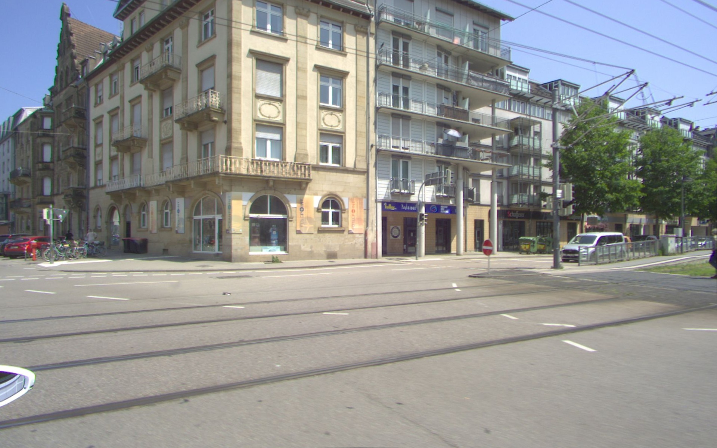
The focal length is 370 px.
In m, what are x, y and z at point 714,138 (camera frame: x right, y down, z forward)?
(57.48, -14.33, 59.25)

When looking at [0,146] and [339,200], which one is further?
[0,146]

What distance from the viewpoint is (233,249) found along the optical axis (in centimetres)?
2026

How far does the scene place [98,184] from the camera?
110ft

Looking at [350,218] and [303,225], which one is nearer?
[303,225]

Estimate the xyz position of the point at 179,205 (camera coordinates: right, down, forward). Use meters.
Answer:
(-11.76, -1.61, 23.95)

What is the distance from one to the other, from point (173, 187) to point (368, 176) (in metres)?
12.3

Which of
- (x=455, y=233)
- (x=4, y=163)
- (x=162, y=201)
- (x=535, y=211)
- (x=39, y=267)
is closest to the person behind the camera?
(x=39, y=267)

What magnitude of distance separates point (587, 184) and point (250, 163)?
28.3m

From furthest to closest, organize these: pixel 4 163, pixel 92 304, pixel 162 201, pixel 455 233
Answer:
pixel 4 163
pixel 455 233
pixel 162 201
pixel 92 304

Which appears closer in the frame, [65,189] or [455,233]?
[455,233]

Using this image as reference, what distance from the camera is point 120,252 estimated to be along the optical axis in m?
26.9

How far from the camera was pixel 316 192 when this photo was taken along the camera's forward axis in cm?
2255

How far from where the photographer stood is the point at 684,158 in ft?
125

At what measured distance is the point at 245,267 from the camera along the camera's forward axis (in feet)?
61.8

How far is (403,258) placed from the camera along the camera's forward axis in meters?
25.5

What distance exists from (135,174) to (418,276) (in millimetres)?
22273

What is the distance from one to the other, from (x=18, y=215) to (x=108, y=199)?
110 feet

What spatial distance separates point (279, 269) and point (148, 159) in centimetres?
1440

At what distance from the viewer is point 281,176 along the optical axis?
2108cm

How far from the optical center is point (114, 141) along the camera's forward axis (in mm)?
28601

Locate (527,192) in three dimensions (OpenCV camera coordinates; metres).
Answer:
(17.38, -3.79, 37.91)

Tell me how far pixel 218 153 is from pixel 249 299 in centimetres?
1502
